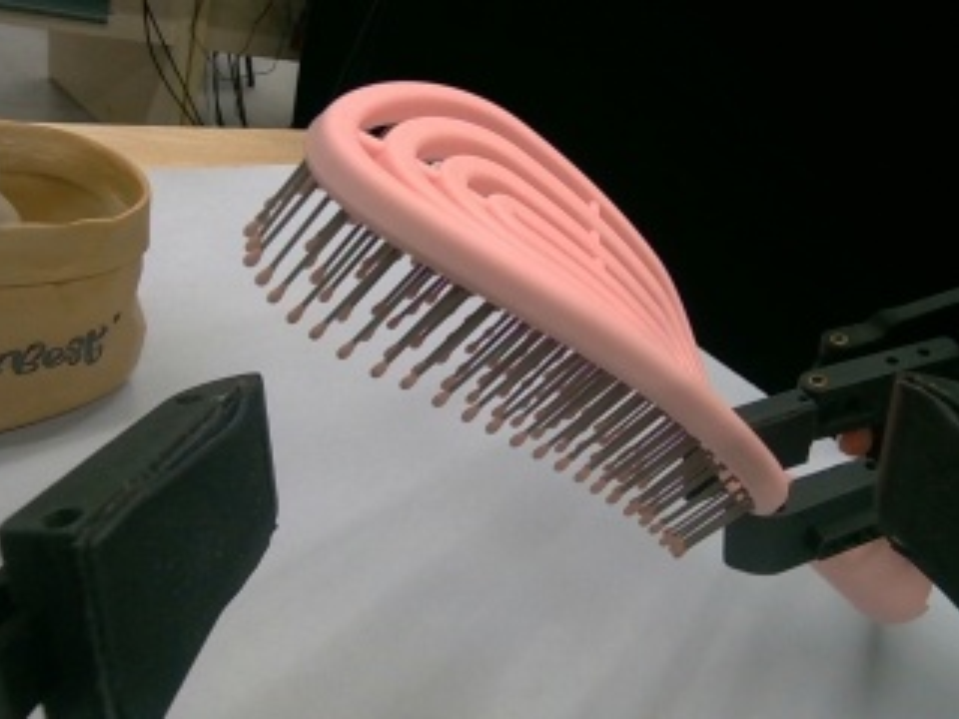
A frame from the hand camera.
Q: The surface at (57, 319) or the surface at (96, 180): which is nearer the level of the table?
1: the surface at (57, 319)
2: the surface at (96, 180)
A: 1
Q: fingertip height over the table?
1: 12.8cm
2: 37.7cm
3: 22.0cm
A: 1
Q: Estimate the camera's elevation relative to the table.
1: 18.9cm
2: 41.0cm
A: 1
